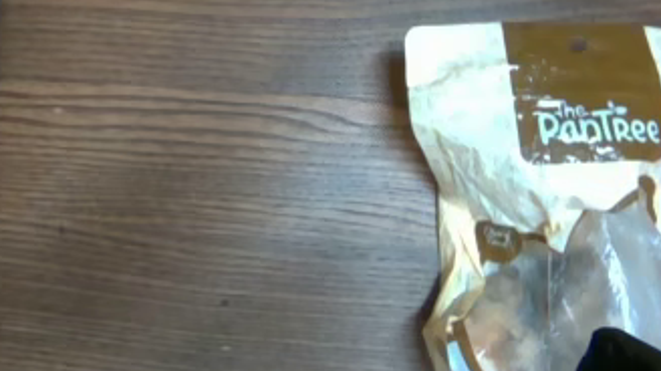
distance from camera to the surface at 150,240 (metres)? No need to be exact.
0.32
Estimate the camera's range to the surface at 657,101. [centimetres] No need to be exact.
30
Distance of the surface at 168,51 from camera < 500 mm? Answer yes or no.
yes
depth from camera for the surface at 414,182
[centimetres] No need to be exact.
33
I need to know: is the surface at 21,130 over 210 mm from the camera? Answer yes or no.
yes
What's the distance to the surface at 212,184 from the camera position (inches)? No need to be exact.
13
